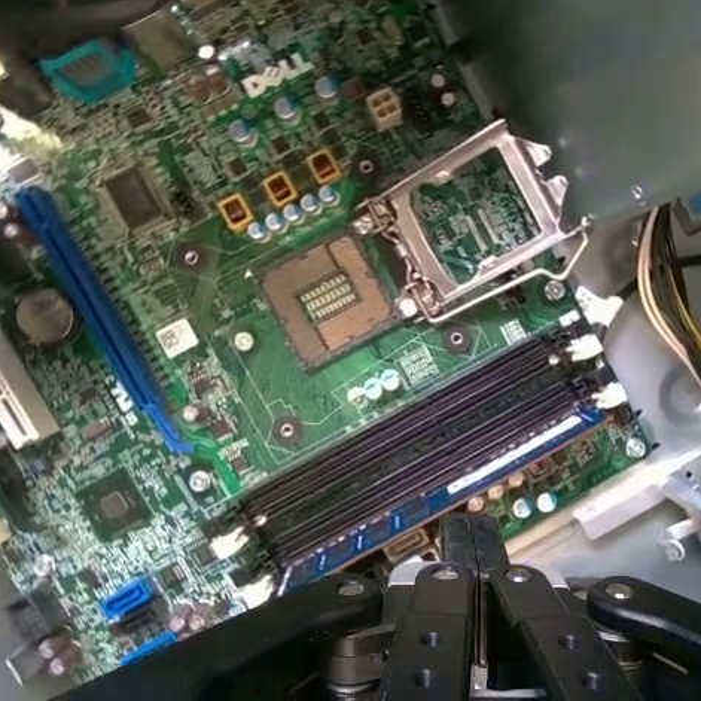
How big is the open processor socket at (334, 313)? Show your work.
Real size: about 4.0 cm
Opposite edges: (303, 253), (352, 346)
Size in pixels = sqrt((352 - 303)^2 + (346 - 253)^2) = 105 px
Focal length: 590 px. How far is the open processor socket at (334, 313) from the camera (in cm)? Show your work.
Depth = focal length * real size / size in pixels = 590 * 4.0 / 105 = 22.5 cm
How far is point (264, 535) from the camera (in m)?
0.223
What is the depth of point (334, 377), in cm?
23.0
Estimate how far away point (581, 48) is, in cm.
15.7
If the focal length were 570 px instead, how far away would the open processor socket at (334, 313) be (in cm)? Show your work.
Depth = focal length * real size / size in pixels = 570 * 4.0 / 105 = 21.7 cm
